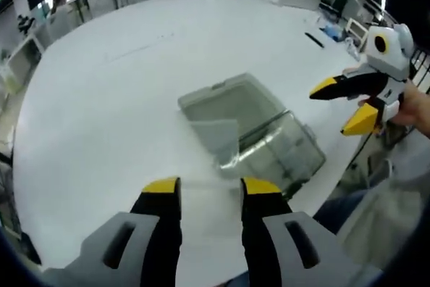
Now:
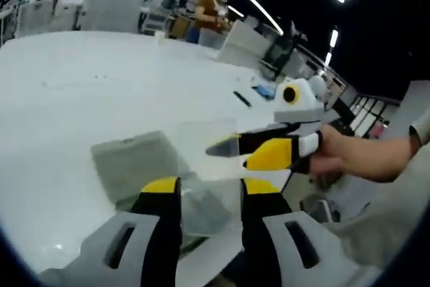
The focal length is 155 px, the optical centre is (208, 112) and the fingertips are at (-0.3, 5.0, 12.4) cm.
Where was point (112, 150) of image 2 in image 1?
[203, 98]
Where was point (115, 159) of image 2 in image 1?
[207, 108]
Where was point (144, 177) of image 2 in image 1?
[241, 121]
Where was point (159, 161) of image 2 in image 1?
[255, 103]
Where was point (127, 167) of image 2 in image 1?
[221, 113]
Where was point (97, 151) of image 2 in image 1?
[186, 103]
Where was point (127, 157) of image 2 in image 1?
[219, 104]
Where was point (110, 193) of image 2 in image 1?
[206, 143]
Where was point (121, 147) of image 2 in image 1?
[211, 94]
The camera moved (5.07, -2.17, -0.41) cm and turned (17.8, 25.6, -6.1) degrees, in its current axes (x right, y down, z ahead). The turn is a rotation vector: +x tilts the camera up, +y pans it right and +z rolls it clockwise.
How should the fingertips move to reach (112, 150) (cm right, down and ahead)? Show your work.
In image 1: (203, 98)
Lens distortion: too large to triangulate
Depth by eye ≈ 25.0 cm
Right of the camera ≈ -18.6 cm
Down from the camera ≈ 7.3 cm
Offset = (right, down, depth) - fingertips = (-18.6, 7.3, 25.0) - (-0.3, 5.0, 12.4) = (-18.3, 2.3, 12.6) cm
Would the fingertips close on that exact spot? no
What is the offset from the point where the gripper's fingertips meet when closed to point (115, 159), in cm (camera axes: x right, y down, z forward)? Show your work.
In image 1: (207, 108)
Lens distortion: too large to triangulate
Depth by eye ≈ 24.1 cm
Right of the camera ≈ -17.5 cm
Down from the camera ≈ 8.8 cm
Offset = (right, down, depth) - fingertips = (-17.5, 8.8, 24.1) - (-0.3, 5.0, 12.4) = (-17.2, 3.8, 11.7) cm
Would the fingertips close on that exact spot? no
